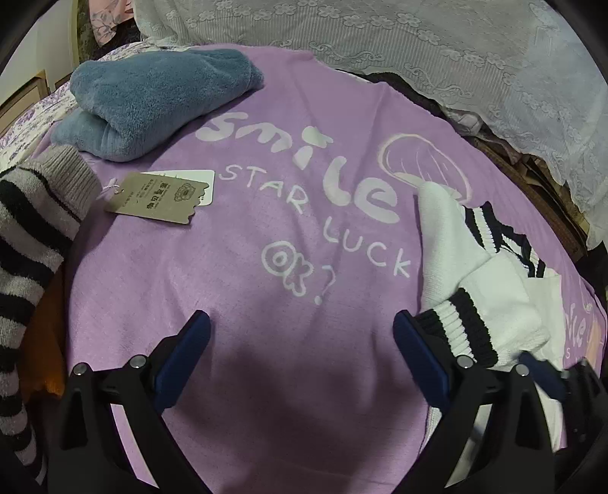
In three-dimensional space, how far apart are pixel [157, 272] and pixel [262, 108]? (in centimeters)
~23.2 centimeters
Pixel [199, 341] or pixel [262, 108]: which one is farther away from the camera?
pixel [262, 108]
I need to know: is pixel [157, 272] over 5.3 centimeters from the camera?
yes
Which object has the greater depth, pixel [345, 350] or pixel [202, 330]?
pixel [345, 350]
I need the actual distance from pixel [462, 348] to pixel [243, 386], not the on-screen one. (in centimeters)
~14.1 centimeters
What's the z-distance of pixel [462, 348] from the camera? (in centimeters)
~11.9 centimeters
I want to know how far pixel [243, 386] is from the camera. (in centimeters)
~11.4 centimeters
